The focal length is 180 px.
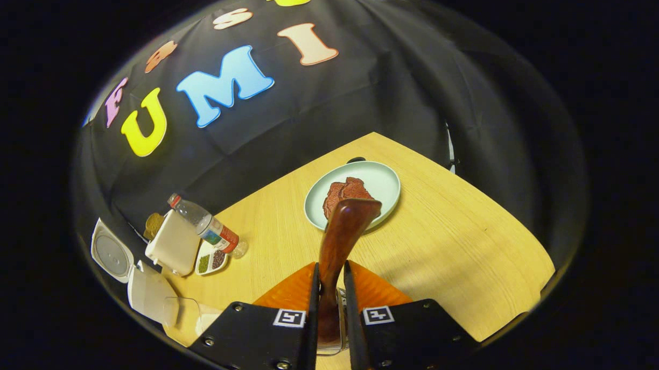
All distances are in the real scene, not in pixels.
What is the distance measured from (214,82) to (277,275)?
2.446ft

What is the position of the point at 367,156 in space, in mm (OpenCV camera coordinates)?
(102, -87, 450)

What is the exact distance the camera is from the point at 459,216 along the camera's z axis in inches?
8.17

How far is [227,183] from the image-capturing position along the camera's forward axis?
646mm

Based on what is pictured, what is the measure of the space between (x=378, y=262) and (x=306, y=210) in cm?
18.1

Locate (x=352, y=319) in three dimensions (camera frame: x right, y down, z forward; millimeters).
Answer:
(13, 78, 63)

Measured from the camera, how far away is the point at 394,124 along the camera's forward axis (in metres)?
0.644

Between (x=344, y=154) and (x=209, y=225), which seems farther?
(x=344, y=154)

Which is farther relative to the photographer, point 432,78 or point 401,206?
point 432,78

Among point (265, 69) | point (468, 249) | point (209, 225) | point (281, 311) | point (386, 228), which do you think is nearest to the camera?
point (281, 311)

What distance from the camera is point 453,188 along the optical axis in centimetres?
25.1

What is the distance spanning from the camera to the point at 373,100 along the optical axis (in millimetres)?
600

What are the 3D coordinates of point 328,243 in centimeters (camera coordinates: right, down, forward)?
(-0.1, 4.0, 10.0)

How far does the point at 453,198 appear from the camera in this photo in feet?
0.773

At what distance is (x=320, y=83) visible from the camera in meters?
0.536

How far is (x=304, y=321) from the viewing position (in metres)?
0.057

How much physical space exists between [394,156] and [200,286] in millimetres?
662

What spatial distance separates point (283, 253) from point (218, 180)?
0.526 metres

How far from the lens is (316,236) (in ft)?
1.020

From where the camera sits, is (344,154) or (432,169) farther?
(344,154)

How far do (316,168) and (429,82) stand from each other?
1.804 ft

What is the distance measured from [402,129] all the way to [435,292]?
66.2cm

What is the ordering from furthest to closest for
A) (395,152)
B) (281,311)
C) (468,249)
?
1. (395,152)
2. (468,249)
3. (281,311)
